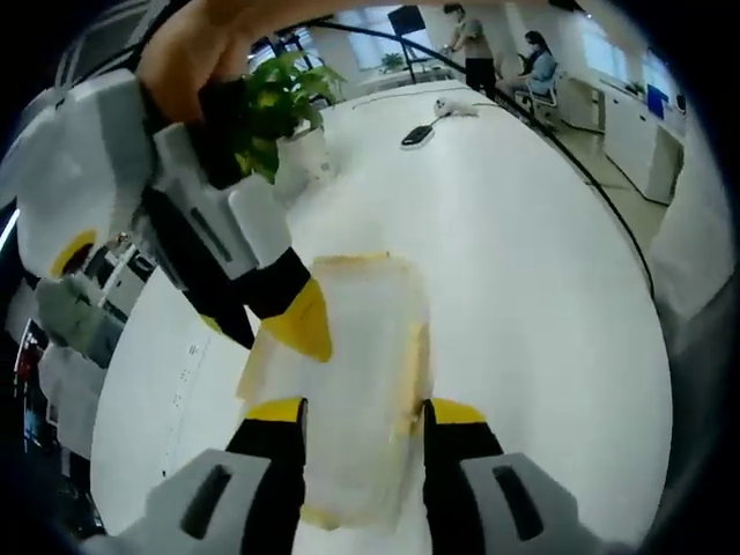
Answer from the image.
In this picture, how far from the camera is point (427,236)?
A: 43.6 centimetres
B: 27.6 centimetres
Answer:
B: 27.6 centimetres
In this picture, how far from the camera is point (341,383)?
A: 11.2 centimetres
B: 20.2 centimetres
C: 3.4 centimetres
D: 6.2 centimetres
Answer:
B: 20.2 centimetres
In this picture, how far from the camera is point (160,282)?
A: 482.6 centimetres
B: 53.8 centimetres
C: 111.8 centimetres
D: 232.3 centimetres
Answer:
B: 53.8 centimetres
In this picture, how far from the camera is point (248,352)?
A: 3.0 centimetres
B: 12.6 centimetres
C: 25.9 centimetres
D: 6.1 centimetres
Answer:
C: 25.9 centimetres
In this picture, how far from the camera is point (208,390)?
A: 16.1 centimetres
B: 24.2 centimetres
C: 36.3 centimetres
Answer:
B: 24.2 centimetres
